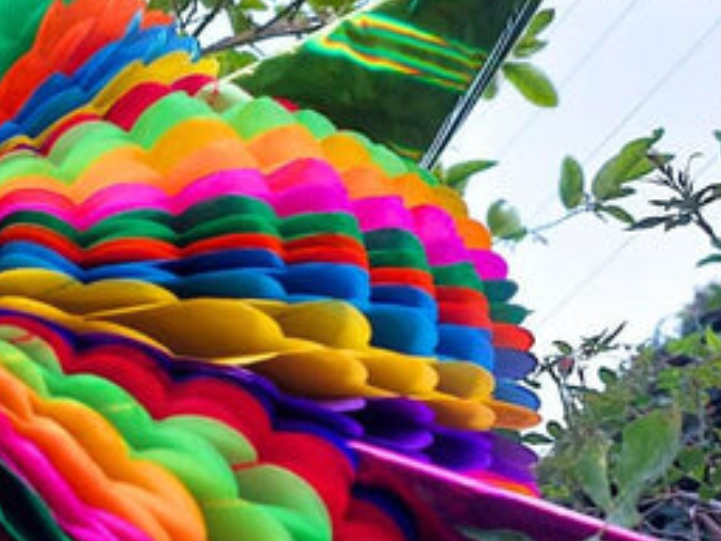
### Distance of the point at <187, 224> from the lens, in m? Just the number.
1.055

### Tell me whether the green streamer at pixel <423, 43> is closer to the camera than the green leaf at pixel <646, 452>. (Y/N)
N.

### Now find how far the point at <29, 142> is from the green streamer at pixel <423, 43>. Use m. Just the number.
0.315

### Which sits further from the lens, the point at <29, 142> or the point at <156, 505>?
point at <29, 142>

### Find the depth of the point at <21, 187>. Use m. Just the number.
1.058

